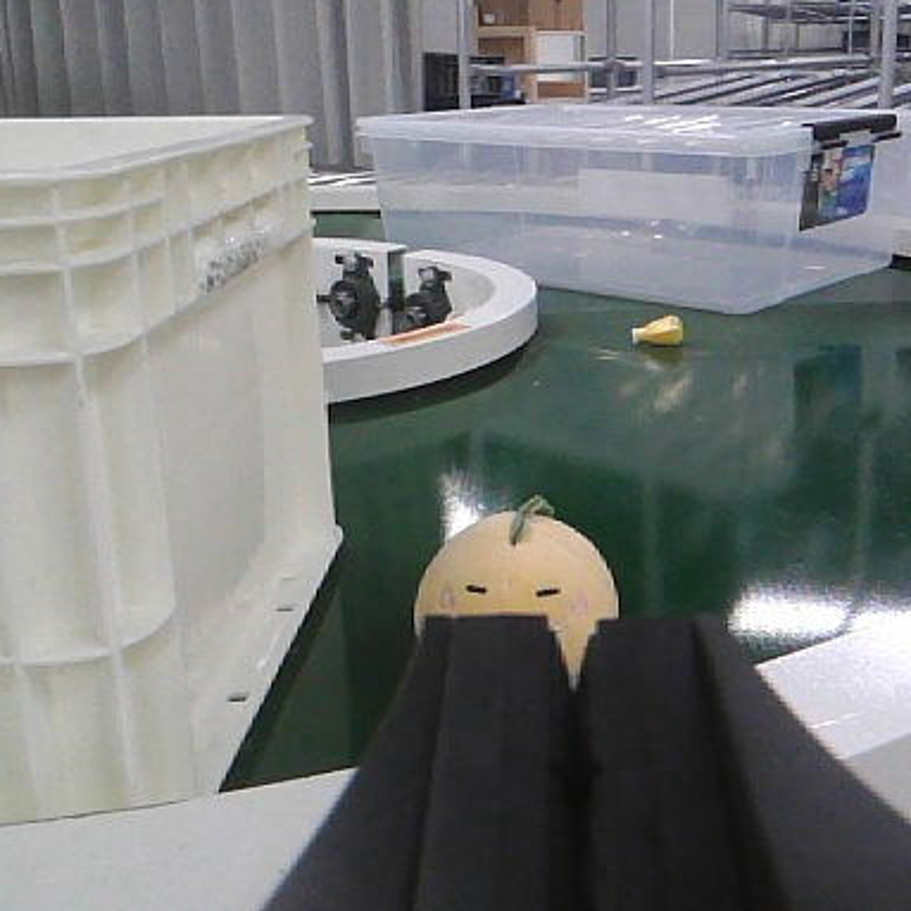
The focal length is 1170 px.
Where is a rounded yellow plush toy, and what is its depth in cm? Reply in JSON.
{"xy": [512, 564], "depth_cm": 44.2}
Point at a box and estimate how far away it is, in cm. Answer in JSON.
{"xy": [74, 545], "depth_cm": 33.6}
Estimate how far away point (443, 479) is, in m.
0.692
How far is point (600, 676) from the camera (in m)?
0.105
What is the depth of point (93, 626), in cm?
34.4
